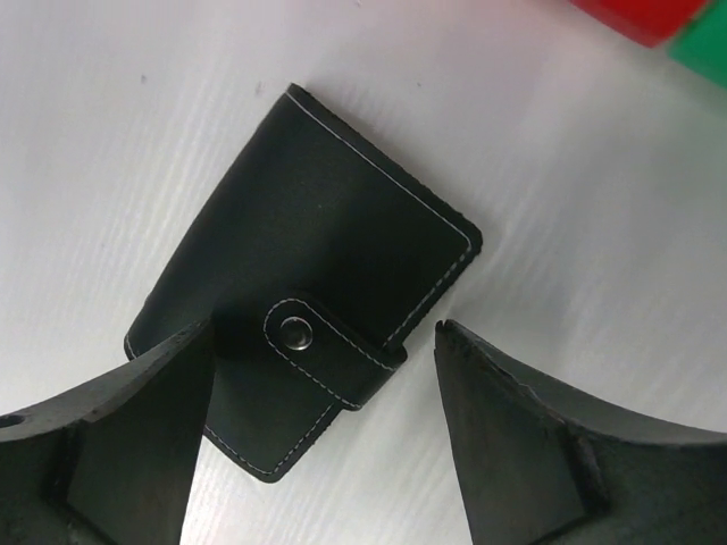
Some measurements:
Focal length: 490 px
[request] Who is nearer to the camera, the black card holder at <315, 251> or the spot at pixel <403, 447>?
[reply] The black card holder at <315, 251>
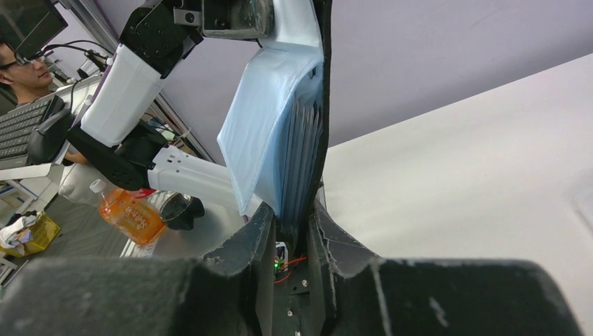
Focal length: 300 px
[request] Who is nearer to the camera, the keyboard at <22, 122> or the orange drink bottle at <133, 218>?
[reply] The keyboard
